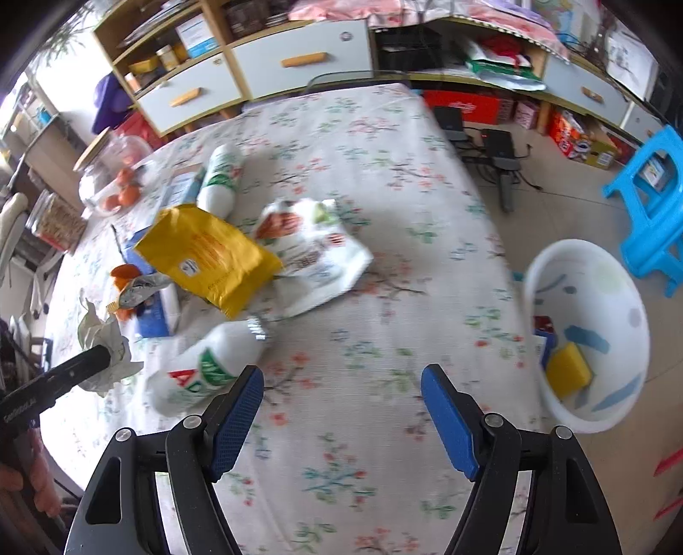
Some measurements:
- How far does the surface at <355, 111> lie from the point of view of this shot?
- approximately 27.2 cm
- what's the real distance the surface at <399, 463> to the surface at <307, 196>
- approximately 22.7 cm
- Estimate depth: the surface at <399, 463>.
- approximately 13.9 cm
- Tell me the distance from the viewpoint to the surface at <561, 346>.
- approximately 29.5 cm
